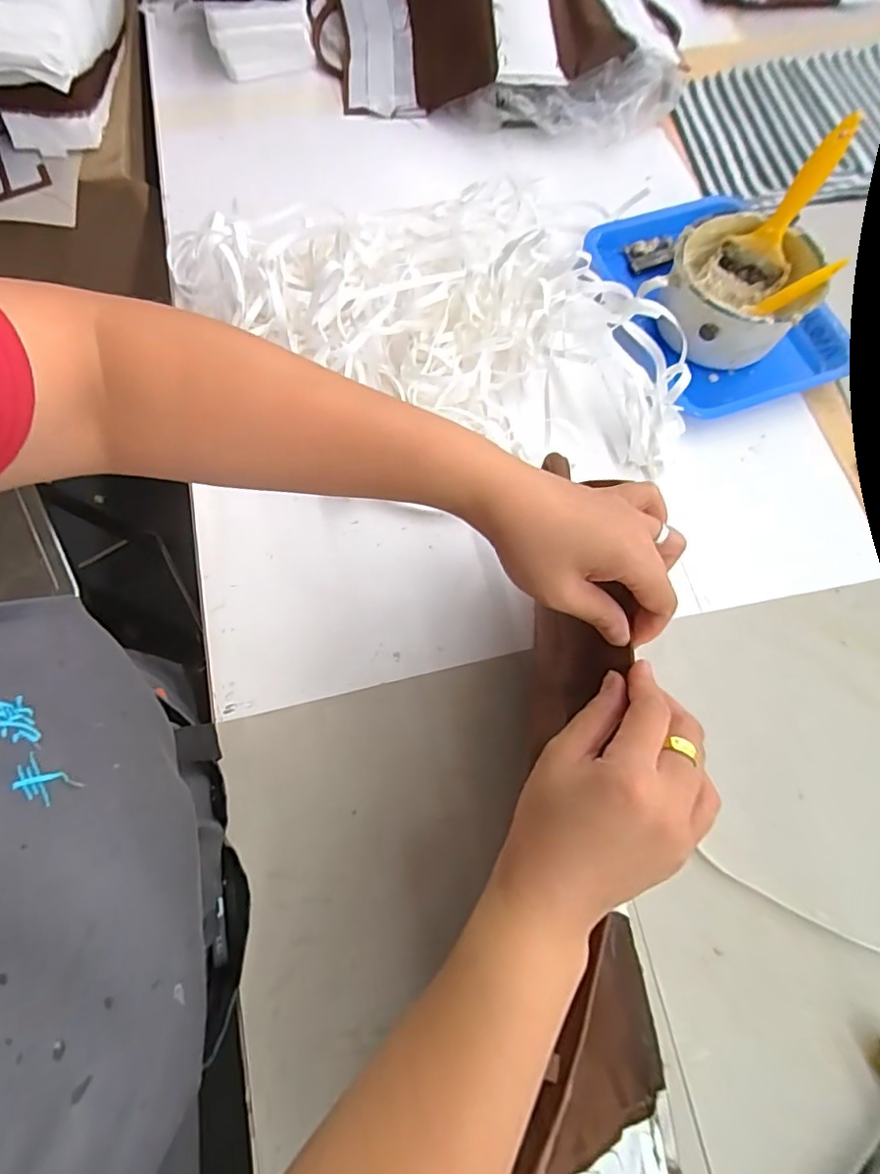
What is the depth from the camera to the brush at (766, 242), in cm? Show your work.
Edge pixels: (861, 119), (719, 270)
Actual span across the line of sight ≈ 20.7 cm
Apparent span = √((861 − 719)² + (270 − 119)²) = 207 px
Focal length ≈ 560 px
Distance = focal length × actual span ÷ apparent span = 560 × 20.7 ÷ 207 = 56.0 cm
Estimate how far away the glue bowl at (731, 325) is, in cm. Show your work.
Edge pixels: (662, 291), (828, 291)
Actual span across the line of sight ≈ 17.5 cm
Apparent span = 828 − 662 = 166 px
Distance = focal length × actual span ÷ apparent span = 560 × 17.5 ÷ 166 = 59.0 cm
